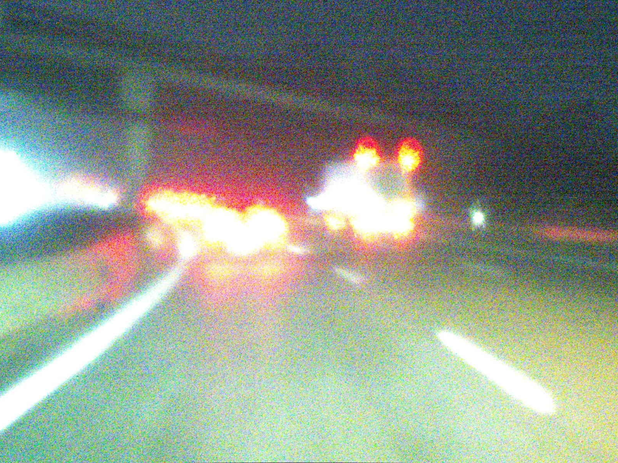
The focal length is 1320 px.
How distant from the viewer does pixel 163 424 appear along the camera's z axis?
9.35 metres

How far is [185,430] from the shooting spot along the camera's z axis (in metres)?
9.28

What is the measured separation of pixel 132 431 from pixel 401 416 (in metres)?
2.02

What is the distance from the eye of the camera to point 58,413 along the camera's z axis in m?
10.0

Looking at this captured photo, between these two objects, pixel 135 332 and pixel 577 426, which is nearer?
pixel 577 426

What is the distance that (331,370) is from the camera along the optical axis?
42.0 feet

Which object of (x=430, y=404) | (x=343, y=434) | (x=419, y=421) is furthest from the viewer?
(x=430, y=404)

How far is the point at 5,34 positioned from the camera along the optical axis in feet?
151

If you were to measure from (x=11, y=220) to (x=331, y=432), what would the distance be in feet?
50.9

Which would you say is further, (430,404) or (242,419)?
(430,404)

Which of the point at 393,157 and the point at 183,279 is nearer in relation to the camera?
the point at 183,279

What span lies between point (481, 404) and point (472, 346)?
4.42 meters

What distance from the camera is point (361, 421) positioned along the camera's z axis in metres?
9.76

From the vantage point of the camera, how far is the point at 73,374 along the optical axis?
12556 millimetres

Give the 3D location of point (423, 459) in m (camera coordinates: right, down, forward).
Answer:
(0.71, 1.40, 8.18)

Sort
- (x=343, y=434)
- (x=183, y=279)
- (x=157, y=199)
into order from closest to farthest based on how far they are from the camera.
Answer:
1. (x=343, y=434)
2. (x=183, y=279)
3. (x=157, y=199)

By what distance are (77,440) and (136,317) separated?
33.5 ft

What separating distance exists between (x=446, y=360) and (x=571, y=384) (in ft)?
5.90

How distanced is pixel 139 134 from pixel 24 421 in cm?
4721

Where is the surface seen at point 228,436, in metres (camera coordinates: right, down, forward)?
(-0.54, 1.36, 8.84)

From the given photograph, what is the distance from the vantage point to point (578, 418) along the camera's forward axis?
9813mm

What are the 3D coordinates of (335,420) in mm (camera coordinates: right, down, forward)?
(194, 1368, 9628)

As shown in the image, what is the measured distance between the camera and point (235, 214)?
3551 centimetres
